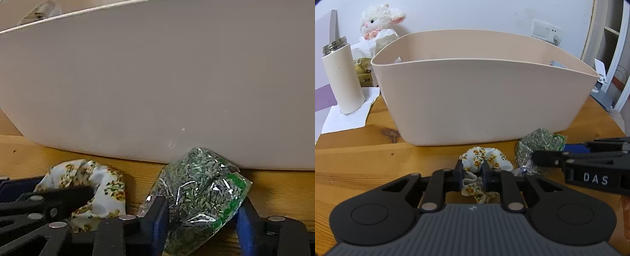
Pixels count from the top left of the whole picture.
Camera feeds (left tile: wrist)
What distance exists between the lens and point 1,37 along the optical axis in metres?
0.153

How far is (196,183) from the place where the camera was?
13.8 centimetres

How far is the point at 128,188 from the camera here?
0.673 ft

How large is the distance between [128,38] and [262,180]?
113mm

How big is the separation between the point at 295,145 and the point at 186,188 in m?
0.058

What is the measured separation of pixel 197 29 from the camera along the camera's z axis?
0.111 meters

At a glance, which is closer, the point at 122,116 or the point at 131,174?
the point at 122,116

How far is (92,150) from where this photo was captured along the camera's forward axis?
0.722 ft

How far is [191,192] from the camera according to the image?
136mm

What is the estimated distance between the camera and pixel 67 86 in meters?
0.166

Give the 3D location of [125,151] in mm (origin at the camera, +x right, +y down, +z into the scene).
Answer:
(-21, 15, 203)

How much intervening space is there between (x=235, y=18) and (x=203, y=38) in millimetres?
15

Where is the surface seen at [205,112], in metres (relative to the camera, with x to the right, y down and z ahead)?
(0.022, -0.007, 0.146)

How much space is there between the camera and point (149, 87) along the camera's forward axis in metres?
0.145

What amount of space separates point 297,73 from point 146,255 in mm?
86

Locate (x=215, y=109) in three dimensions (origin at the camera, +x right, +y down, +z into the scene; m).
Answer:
(0.026, -0.009, 0.142)

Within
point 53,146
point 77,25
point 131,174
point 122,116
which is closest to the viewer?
point 77,25

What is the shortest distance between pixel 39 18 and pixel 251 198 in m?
0.257

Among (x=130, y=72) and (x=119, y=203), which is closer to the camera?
(x=130, y=72)

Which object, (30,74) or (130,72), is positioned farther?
(30,74)

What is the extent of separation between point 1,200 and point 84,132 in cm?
7.0

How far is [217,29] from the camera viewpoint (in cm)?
10.8

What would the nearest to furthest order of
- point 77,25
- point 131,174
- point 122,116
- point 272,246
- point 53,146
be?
point 272,246
point 77,25
point 122,116
point 131,174
point 53,146
